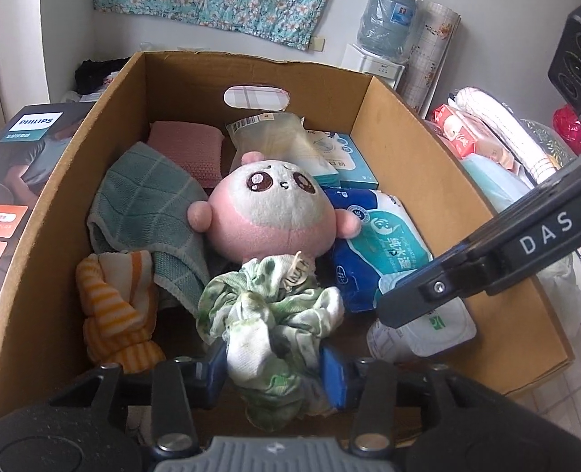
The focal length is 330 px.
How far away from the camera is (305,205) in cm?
22.7

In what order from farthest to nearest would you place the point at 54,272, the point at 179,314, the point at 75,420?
the point at 179,314
the point at 54,272
the point at 75,420

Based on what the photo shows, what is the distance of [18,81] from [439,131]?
5.482ft

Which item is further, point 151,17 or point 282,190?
point 151,17

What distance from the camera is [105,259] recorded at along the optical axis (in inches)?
6.60

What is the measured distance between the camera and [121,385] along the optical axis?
0.079 metres

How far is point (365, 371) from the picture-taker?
9.3 cm

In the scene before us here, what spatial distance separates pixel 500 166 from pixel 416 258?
0.159m

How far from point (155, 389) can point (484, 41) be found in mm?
2524

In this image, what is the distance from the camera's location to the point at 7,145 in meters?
0.414

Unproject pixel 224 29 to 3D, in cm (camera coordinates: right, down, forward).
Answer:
(-36.0, -119.9, 164.9)

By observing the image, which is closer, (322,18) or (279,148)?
(279,148)

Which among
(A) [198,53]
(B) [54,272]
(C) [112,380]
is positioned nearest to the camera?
(C) [112,380]

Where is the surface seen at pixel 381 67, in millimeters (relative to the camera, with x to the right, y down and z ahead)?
(504, -930, 1634)

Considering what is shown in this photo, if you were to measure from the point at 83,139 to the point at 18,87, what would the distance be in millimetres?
1567

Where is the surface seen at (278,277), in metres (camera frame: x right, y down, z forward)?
(-0.005, 0.018, 0.145)

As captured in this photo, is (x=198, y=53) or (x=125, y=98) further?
(x=198, y=53)

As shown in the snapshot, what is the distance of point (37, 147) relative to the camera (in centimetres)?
42.2

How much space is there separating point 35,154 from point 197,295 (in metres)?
0.449

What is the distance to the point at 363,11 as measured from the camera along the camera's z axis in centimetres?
165.3

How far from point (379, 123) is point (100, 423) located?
0.385 m

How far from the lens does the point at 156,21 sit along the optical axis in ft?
5.001

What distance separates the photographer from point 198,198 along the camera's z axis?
246 mm
